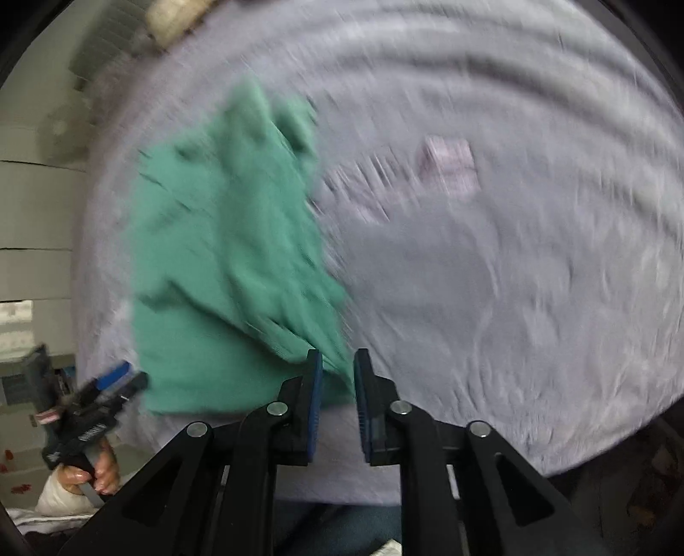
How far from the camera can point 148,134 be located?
36.6cm

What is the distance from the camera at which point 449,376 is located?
0.160 m

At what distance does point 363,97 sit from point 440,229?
13.9 centimetres

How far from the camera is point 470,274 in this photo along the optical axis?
0.496 feet

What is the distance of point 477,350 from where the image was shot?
15.2 cm

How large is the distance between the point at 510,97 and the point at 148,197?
0.391 metres

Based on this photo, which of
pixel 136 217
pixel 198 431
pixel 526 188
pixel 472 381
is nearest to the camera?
pixel 198 431

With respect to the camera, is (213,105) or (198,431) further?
(213,105)

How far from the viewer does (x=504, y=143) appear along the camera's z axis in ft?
0.441

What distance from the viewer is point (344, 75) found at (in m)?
0.187

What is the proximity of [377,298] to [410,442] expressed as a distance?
118 mm

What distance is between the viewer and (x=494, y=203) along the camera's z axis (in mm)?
139

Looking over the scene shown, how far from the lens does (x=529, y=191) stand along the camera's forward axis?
0.413 feet

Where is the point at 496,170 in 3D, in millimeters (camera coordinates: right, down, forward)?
(107, -80, 137)

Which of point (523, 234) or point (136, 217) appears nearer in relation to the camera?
point (523, 234)

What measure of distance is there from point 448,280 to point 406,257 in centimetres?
3.1

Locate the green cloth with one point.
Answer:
(231, 265)

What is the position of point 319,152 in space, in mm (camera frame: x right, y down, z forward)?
(-13, -117, 201)
